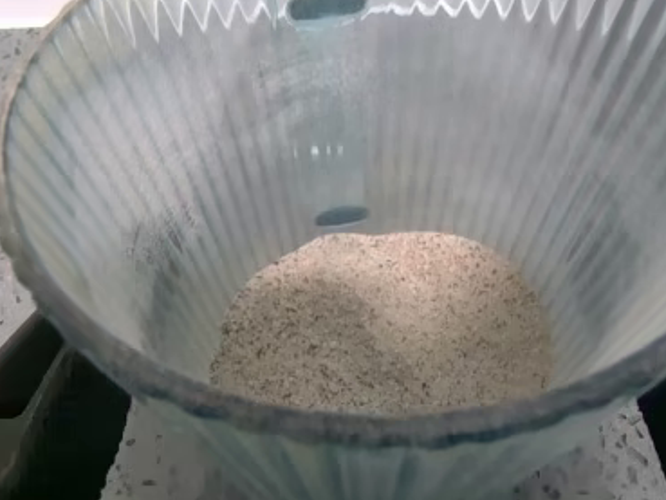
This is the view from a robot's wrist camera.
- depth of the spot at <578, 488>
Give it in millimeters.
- About 139mm from the camera.
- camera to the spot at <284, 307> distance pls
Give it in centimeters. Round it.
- I'd say 16cm.
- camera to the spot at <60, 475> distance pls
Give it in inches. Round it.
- The camera is 3in from the spot at <60, 475>.
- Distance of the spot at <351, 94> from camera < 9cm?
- No
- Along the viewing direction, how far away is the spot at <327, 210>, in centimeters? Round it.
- 17cm.
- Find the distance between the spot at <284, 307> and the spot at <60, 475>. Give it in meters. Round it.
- That's roughly 0.09m.
